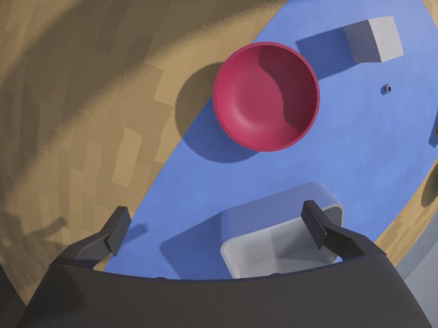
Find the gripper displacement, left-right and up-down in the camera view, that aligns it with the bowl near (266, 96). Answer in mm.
Adjust 46 mm right and 59 mm up.
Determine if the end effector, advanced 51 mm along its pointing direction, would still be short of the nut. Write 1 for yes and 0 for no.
1
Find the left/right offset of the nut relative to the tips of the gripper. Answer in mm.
206 mm right, more or less.
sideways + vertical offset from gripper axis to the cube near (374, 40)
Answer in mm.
Go 139 mm right and 124 mm up.
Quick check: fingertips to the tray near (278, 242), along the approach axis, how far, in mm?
Around 81 mm to go.
